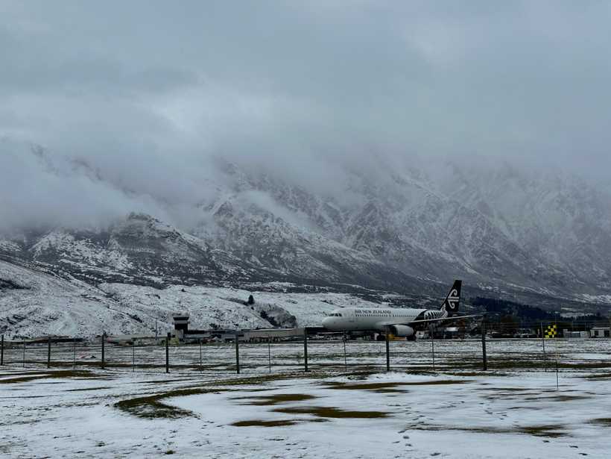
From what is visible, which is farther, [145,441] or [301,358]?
[301,358]

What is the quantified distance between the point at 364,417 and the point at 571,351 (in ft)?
157

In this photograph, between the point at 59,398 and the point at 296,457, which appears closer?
the point at 296,457

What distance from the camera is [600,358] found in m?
49.5

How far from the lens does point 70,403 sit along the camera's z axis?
2502 cm

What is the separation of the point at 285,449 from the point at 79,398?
15.1 m

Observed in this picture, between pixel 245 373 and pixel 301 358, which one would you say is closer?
pixel 245 373

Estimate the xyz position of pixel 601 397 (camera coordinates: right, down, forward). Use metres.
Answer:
(8.57, 4.85, 21.64)

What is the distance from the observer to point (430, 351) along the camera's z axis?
67.3 metres

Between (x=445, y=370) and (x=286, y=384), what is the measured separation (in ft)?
35.2

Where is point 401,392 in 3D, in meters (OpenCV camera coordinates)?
(3.18, 5.42, 24.83)

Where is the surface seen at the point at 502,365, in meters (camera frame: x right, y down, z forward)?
(10.98, 7.56, 41.66)

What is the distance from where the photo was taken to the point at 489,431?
51.3ft

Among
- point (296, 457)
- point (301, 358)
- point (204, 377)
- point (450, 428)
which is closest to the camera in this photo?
point (296, 457)

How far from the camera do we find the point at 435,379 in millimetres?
30734

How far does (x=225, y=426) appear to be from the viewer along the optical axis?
17594mm

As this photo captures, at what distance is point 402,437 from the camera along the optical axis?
15203 mm

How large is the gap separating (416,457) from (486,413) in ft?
20.4

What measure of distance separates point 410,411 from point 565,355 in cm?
3888

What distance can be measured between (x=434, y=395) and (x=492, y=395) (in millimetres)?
1791

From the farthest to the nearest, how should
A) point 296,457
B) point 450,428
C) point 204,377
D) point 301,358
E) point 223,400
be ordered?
point 301,358 → point 204,377 → point 223,400 → point 450,428 → point 296,457

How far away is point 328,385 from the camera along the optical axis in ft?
95.2

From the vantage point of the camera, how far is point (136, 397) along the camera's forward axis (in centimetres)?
2591
